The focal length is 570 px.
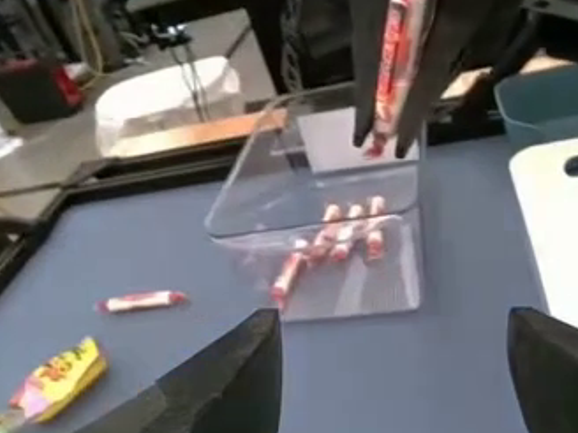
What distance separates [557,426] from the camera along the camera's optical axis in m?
0.08

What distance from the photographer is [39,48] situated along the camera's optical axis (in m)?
4.31

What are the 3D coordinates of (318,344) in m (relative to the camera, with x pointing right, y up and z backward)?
(0.023, -0.096, -0.424)

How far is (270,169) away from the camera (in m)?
0.55

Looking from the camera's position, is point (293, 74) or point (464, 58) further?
point (293, 74)

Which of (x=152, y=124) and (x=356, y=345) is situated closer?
(x=356, y=345)

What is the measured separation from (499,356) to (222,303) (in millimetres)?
240

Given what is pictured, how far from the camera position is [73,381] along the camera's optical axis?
45.1 cm

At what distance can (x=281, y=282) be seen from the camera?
416 mm

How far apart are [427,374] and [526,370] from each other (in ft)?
0.97

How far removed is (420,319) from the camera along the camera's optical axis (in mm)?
411

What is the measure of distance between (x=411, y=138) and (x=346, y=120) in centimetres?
34.9

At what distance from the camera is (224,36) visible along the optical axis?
12.915 ft

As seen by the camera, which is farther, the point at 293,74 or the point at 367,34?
the point at 293,74

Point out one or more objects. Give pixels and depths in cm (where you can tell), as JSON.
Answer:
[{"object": "held stick", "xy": [393, 29], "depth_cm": 20.9}, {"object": "clear tray", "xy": [247, 201]}]

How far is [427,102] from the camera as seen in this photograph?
220mm

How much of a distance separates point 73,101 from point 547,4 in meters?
4.21

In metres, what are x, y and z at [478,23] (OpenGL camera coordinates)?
(0.074, 0.075, -0.218)
